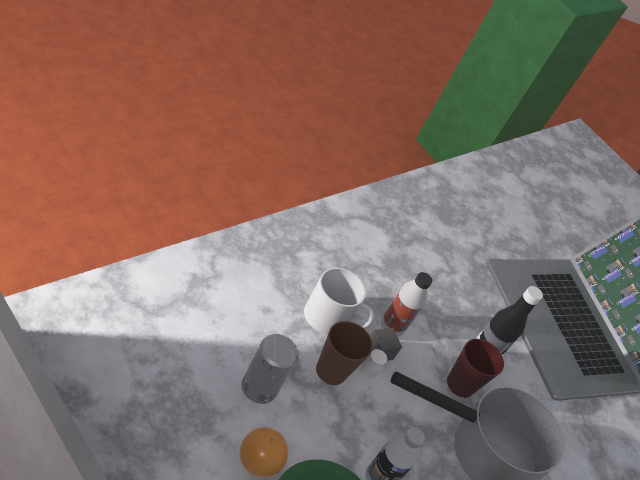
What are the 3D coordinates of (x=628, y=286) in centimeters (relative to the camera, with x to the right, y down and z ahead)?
(68.1, 10.3, 187.7)

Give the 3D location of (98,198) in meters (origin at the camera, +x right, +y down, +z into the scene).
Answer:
(-0.680, -0.127, 2.609)

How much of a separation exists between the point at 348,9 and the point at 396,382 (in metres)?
2.74

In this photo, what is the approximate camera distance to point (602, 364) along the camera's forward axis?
178.7cm

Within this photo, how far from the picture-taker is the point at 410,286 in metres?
1.58

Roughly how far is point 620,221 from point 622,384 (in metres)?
0.56

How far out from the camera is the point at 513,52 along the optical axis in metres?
2.91

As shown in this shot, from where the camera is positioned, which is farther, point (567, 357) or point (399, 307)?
point (567, 357)

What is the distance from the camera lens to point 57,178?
260.5 centimetres

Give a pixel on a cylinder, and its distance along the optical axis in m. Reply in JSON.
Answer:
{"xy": [374, 363], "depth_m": 1.539}

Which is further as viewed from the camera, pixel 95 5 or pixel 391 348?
pixel 95 5

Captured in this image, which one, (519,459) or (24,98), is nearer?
(519,459)

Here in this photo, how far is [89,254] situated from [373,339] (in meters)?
1.17

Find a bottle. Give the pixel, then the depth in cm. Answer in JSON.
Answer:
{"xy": [396, 456], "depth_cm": 134.8}

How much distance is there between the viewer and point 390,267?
1.78m

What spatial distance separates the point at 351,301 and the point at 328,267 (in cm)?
11.8

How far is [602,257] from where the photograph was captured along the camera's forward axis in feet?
6.36

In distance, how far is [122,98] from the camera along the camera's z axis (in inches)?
115.93

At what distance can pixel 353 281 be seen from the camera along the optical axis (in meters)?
1.61
